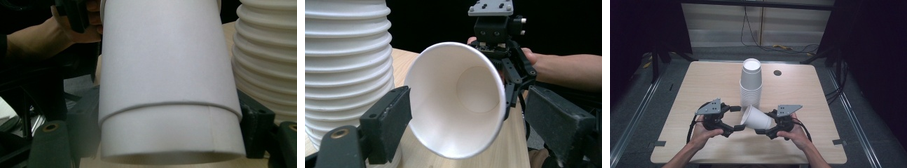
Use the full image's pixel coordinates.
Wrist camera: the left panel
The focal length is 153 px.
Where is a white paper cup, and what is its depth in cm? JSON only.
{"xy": [168, 87], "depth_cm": 5.5}
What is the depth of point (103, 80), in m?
0.070
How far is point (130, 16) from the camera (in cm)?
6.7
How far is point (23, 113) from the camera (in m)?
1.023
